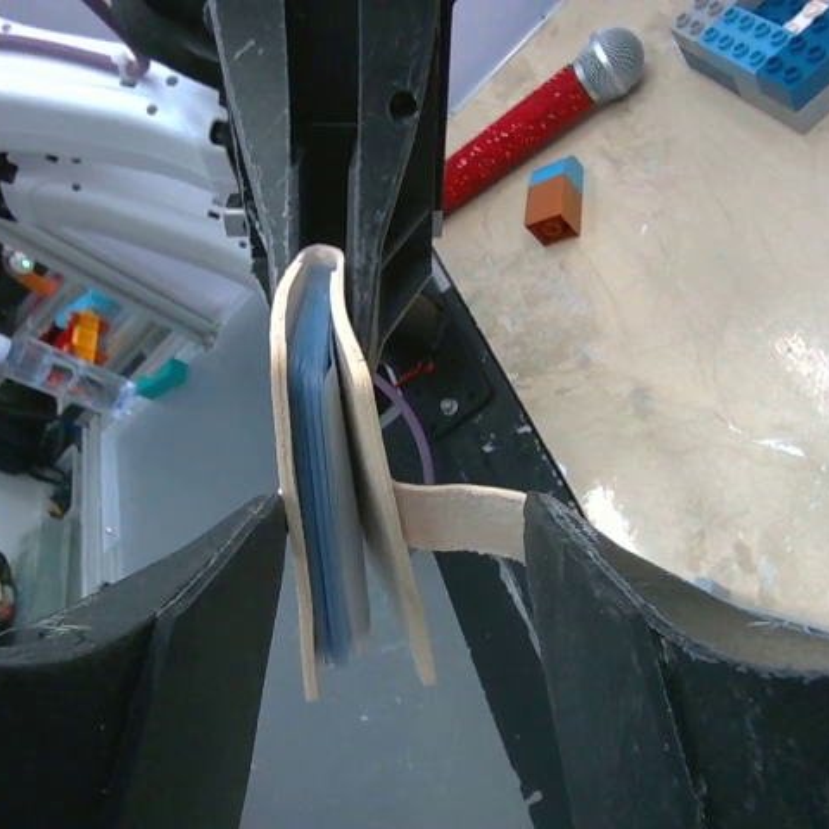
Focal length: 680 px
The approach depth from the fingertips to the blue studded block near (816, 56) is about 13 in.
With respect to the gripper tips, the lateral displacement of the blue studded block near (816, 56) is 9 in right.
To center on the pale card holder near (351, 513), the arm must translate left.
